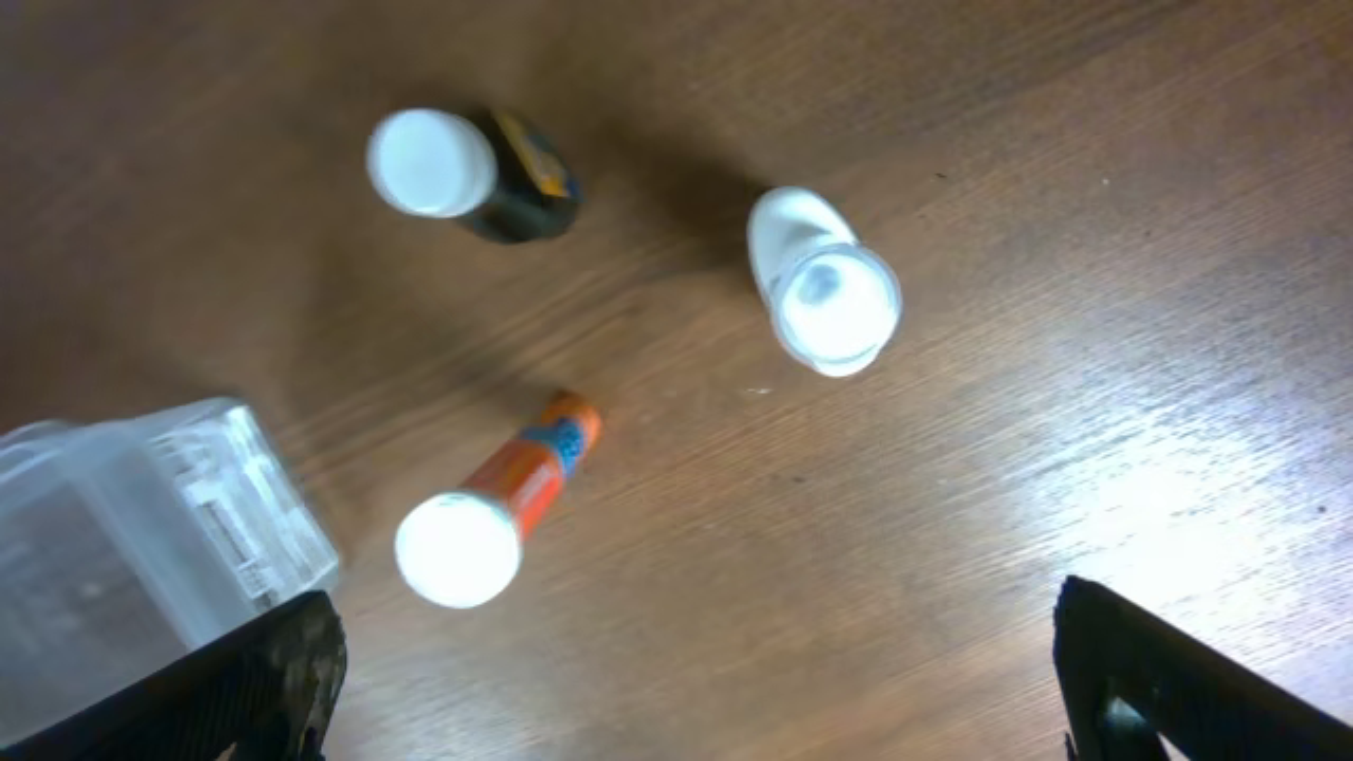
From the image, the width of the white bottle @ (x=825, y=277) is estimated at 3 centimetres.
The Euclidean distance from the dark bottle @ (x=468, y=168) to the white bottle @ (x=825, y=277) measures 11 centimetres.
